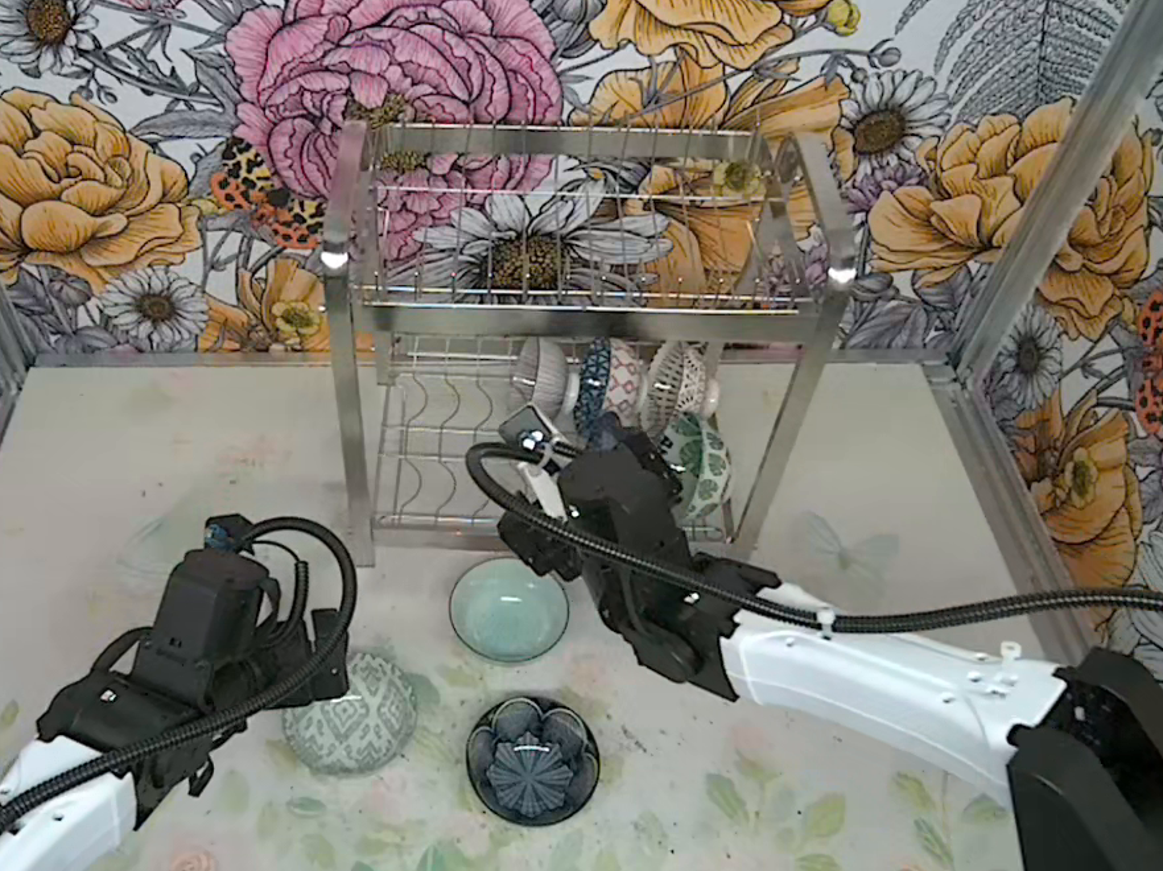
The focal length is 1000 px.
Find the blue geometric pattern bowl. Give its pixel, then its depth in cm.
(597, 364), 114.4 cm
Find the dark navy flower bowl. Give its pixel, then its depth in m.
(532, 759), 0.898 m
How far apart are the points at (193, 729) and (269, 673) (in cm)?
13.9
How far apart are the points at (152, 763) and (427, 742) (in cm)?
39.1
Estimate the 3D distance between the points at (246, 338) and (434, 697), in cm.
53.2
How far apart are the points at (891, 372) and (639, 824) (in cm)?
68.7
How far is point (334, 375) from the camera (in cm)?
83.7
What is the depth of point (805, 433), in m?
0.863
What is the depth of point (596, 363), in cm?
114.4
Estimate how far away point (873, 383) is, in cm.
123.7
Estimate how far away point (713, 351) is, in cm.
114.4
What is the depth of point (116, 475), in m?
1.114
